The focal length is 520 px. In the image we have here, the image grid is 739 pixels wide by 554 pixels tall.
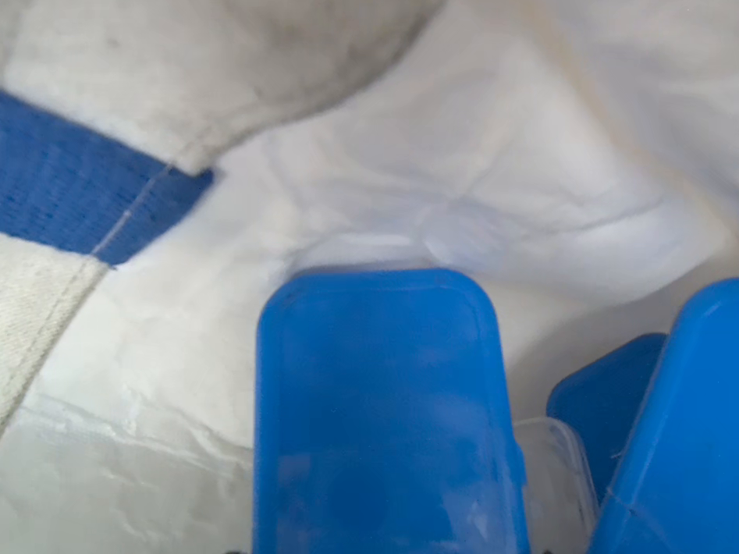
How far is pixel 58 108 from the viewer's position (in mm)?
76

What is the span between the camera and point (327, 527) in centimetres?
7.9

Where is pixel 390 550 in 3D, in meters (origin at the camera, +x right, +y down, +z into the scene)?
(0.003, 0.039, 0.079)

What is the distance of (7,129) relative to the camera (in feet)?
0.237

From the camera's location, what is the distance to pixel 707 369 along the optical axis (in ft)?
0.302

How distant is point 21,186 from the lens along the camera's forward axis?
0.077 m

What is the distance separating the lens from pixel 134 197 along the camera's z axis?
82 mm

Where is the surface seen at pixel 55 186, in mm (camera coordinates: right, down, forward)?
(-45, -12, 78)

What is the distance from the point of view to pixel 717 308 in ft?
0.297

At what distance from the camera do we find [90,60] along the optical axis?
0.076 metres

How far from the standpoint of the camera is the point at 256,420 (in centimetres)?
8.3
